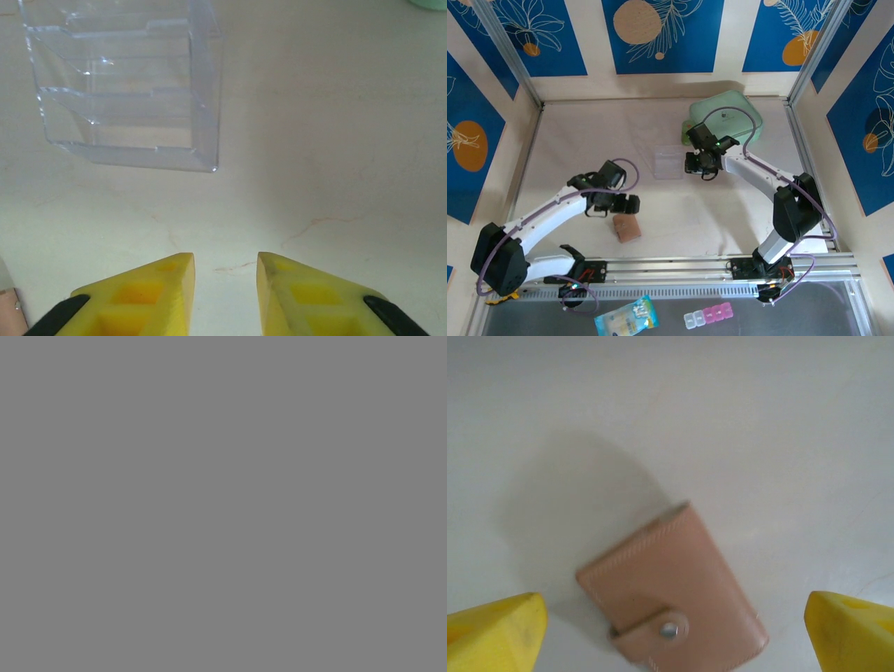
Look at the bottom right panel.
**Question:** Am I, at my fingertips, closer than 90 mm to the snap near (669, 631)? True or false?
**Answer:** True

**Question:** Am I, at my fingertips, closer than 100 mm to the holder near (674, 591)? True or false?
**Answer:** True

